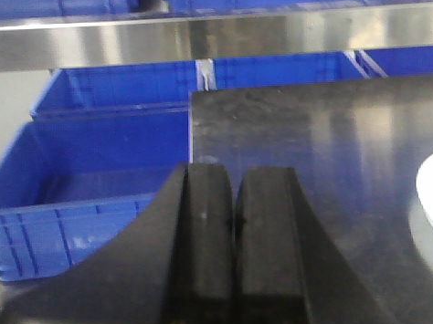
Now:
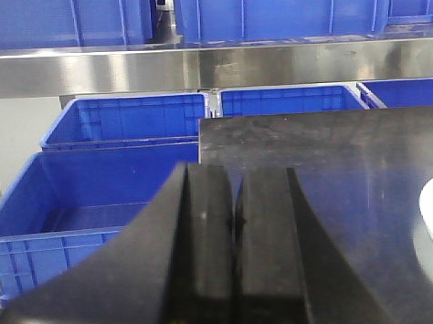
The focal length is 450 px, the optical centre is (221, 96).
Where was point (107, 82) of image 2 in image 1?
[93, 55]
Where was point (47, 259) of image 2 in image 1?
[41, 230]
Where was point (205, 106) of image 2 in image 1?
[198, 70]
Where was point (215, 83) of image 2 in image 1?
[206, 54]
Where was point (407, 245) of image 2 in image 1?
[404, 227]
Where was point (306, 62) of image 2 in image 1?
[300, 31]
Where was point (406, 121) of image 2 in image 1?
[403, 91]
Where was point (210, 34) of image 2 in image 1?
[199, 1]
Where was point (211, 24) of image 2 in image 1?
out of view
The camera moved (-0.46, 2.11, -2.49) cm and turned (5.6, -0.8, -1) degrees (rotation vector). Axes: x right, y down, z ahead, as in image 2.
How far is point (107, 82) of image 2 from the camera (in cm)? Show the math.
In image 1: (93, 55)
Lens distortion: small
With the camera's turn undone = (93, 55) rotated by (-5.6, 0.8, 1) degrees = (101, 97)
Parallax in y = 97 - 82 = 15 px
Pixels from centre = 97 - 96 = 1 px
Depth = (focal length * move down - pixels from centre * move ahead) / parallax = (450 * 2.11 - 1 * (-2.49)) / 15 = (949.5 - (-2.49)) / 15 = 951.99 / 15 = 63.5 cm
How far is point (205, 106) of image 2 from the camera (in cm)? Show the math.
In image 1: (198, 70)
Lens distortion: small
With the camera's turn undone = (198, 70) rotated by (-5.6, 0.8, 1) degrees = (204, 114)
Parallax in y = 114 - 106 = 8 px, too small to triangulate
Depth by eye: about 139.0 cm
